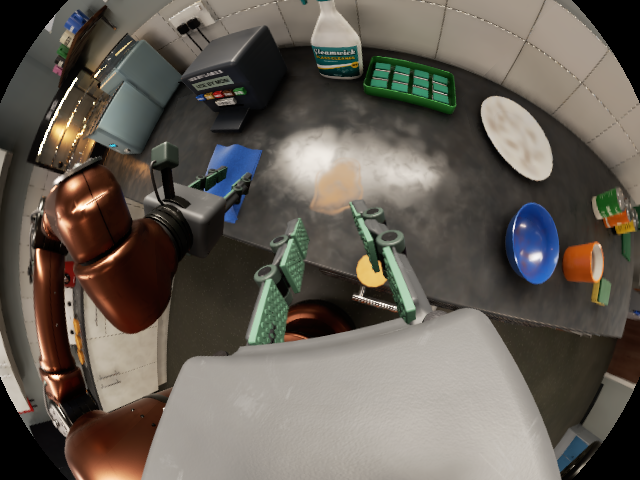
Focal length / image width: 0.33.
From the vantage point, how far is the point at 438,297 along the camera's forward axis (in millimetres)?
303

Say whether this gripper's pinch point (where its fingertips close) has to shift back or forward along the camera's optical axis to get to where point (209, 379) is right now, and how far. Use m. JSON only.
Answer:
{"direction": "back", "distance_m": 0.127}

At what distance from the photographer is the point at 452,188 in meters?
0.32

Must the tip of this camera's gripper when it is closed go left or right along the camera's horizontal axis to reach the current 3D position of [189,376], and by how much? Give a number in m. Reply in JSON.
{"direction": "left", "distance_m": 0.046}

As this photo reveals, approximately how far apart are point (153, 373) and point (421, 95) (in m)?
2.51

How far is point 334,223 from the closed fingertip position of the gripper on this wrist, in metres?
0.19

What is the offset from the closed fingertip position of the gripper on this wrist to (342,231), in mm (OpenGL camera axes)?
(30, 8, -179)

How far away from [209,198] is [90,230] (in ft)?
0.49

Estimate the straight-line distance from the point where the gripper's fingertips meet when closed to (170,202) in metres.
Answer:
0.17

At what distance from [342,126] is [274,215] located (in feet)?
0.73

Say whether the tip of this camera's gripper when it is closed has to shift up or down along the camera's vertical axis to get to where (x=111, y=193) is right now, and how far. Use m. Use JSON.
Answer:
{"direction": "up", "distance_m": 0.025}

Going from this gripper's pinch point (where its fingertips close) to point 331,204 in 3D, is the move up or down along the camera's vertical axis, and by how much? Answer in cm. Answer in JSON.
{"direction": "up", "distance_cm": 5.5}

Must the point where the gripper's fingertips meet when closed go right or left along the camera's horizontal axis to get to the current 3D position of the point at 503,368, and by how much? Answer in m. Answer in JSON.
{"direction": "right", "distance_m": 0.027}

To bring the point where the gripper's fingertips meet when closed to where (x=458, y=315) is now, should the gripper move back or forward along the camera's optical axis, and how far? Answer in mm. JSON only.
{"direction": "back", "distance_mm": 132}

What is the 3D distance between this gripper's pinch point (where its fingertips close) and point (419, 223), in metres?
0.22

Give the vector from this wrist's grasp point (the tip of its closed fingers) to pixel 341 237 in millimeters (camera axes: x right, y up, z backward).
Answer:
(28, -2, -179)

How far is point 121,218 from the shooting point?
0.10m

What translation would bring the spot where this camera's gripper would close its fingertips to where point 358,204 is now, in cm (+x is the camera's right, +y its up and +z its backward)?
(2.4, 2.2, 0.5)

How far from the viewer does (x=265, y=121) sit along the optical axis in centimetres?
41.4

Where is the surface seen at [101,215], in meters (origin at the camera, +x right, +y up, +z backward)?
(-0.143, 0.016, -0.083)
